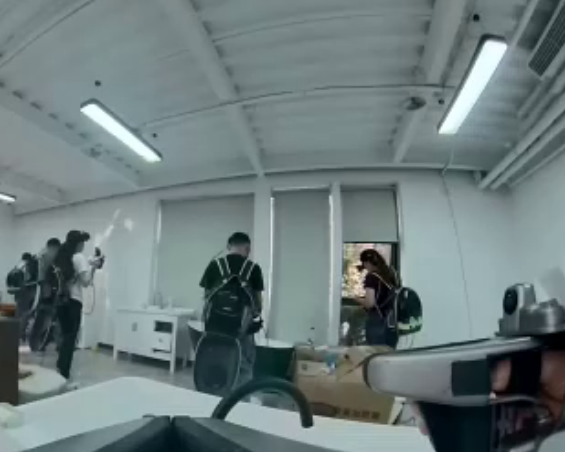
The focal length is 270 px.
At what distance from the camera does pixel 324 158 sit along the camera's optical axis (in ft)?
15.496

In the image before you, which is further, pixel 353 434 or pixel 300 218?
pixel 300 218

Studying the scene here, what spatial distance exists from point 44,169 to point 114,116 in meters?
2.758

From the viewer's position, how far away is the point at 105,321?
4375 mm

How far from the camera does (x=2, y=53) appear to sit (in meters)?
1.699

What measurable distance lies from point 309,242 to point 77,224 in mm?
4886

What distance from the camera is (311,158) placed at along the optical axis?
4.740 m

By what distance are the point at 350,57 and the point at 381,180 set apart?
236.8 centimetres

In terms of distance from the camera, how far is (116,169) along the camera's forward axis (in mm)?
4185

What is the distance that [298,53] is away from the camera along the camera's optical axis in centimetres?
275.9

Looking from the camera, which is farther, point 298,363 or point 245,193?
point 245,193

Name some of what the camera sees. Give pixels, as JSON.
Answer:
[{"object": "black arched faucet", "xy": [266, 385]}]

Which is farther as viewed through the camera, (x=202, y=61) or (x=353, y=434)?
(x=202, y=61)

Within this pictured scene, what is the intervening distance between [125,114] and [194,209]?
225.6 cm

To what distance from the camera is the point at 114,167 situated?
4.128 m

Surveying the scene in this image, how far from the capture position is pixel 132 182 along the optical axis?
15.221ft

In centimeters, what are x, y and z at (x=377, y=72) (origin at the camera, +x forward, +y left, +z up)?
(303.2, -108.6, 162.8)

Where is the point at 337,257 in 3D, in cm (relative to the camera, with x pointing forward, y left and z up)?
(464.7, -88.0, -47.9)
